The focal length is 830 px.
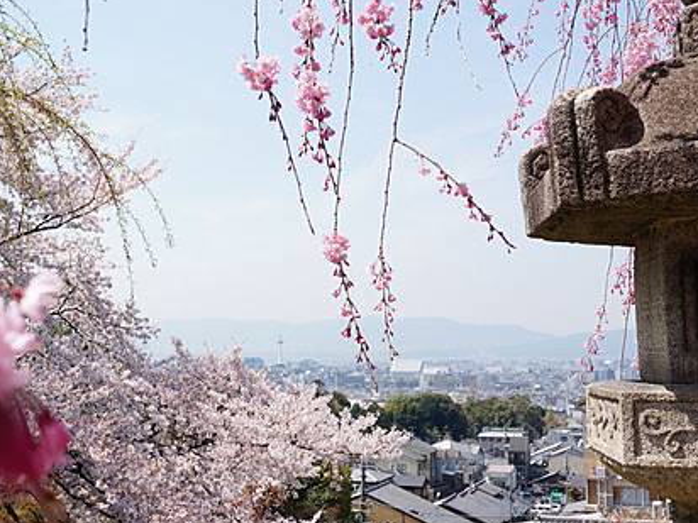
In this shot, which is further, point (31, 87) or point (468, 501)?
point (468, 501)

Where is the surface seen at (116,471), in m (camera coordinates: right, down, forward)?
(-2.01, 1.81, 7.10)

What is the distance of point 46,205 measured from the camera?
6.66 m

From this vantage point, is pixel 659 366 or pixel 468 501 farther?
pixel 468 501

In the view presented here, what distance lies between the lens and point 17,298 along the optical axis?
35.0 inches

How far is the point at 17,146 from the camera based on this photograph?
3746 mm

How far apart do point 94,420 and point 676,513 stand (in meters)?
5.59

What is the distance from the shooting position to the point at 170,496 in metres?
7.53

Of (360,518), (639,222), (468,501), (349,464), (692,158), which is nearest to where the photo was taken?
(692,158)

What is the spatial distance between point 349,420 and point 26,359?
4921 mm

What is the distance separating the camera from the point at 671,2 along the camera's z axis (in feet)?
13.0

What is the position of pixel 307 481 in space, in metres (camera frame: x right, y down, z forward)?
(-0.59, 3.14, 11.77)

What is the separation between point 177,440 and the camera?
8211mm

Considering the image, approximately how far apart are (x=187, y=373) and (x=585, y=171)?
6.92 metres

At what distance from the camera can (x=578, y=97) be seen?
7.97 ft

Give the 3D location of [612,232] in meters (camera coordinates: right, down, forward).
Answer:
(0.90, -0.10, 2.83)

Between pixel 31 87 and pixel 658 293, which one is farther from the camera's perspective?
pixel 31 87

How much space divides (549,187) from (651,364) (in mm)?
723

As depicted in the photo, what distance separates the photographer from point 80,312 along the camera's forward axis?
740 cm

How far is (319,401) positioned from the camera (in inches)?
393

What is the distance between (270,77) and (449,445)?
63.3 meters

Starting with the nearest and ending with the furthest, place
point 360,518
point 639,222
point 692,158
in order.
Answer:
point 692,158 < point 639,222 < point 360,518

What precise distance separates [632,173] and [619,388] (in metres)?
0.72
